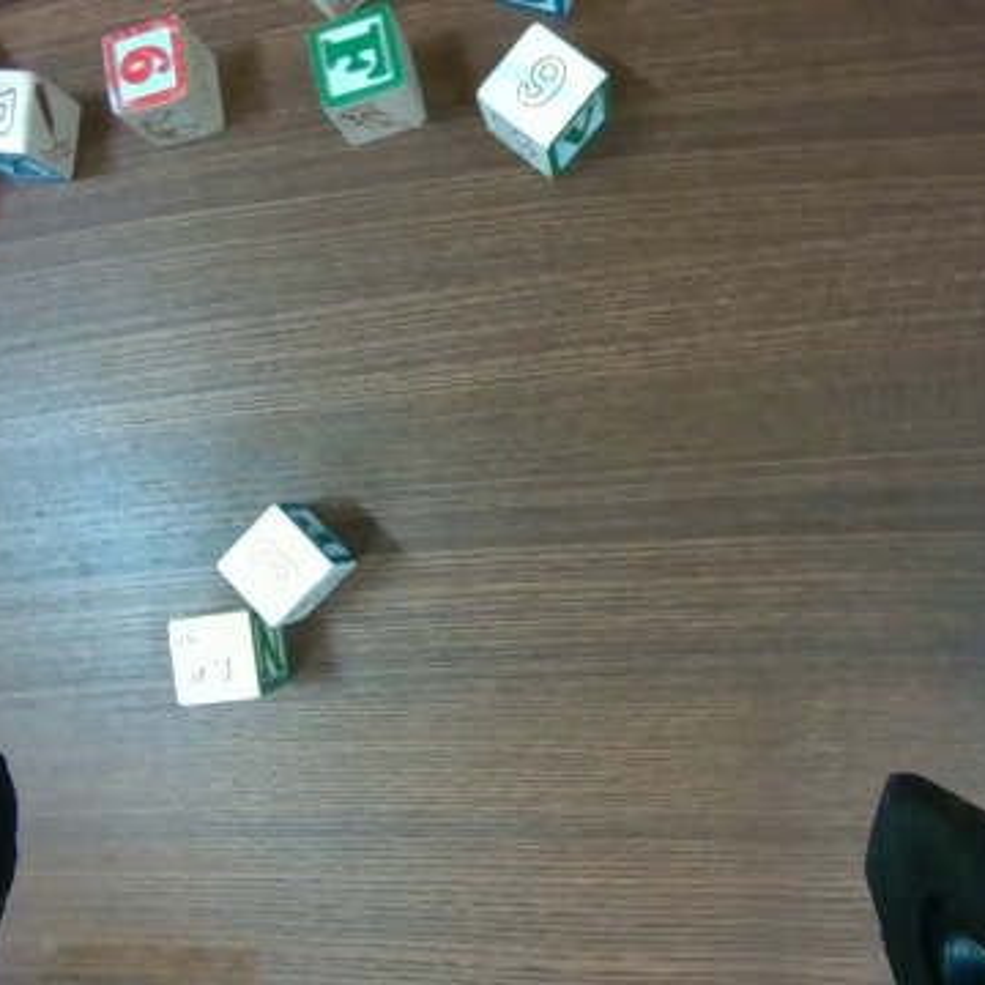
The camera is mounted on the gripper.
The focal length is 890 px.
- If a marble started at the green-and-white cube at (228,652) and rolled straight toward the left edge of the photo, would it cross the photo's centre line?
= no
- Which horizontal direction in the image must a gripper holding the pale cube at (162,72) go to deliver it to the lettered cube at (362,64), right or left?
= right
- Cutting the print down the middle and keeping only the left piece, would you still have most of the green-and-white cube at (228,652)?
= yes
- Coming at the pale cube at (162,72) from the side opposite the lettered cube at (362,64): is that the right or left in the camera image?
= left
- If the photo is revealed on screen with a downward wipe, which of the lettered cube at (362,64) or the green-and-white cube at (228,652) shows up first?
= the lettered cube
